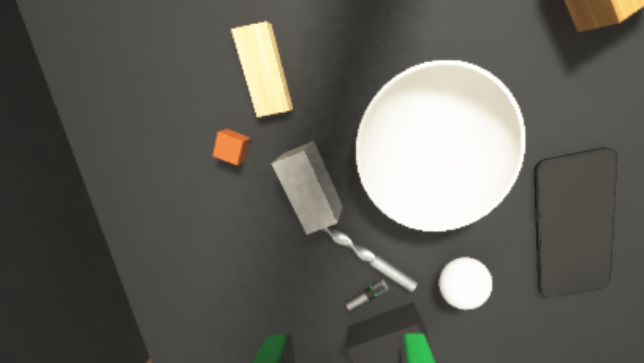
* **sideways offset of the battery at (366, 295) from fingertips:** 3 millimetres right
* **the box at (382, 338) camera range:** 397 millimetres
* **range to the cube at (231, 146) from gripper tips:** 267 millimetres
* **the block at (263, 68) vert. offset from the gripper axis, wrist cam:** 97 millimetres up
* **wrist cam up-down from the tool axis to the block at (309, 187):** 1 millimetre up
* **gap fingertips the ball at (465, 282):** 249 millimetres
* **planar TCP move to the bowl at (440, 145):** 75 millimetres right; 31 millimetres up
